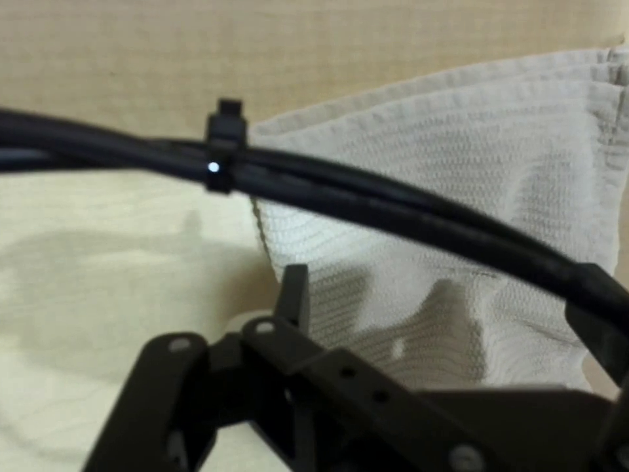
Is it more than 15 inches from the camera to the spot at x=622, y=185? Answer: no
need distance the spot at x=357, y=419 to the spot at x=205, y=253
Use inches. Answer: roughly 5.9 inches
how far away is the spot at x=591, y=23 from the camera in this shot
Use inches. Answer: roughly 7.9 inches
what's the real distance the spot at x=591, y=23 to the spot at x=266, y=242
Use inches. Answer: roughly 6.7 inches
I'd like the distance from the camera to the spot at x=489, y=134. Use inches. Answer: roughly 8.0 inches
